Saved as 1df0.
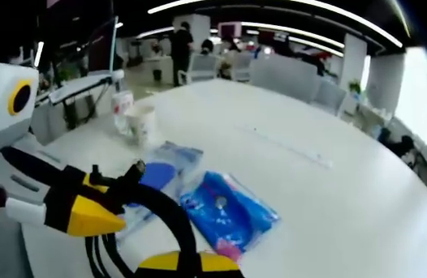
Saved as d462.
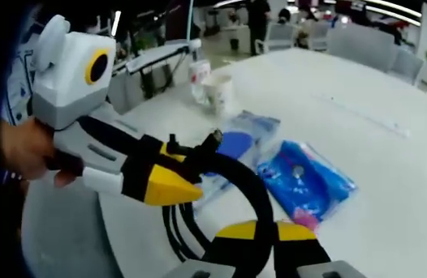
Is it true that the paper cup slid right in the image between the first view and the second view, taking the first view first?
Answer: Yes.
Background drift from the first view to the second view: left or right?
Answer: Right.
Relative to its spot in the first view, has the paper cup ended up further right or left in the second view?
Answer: Right.
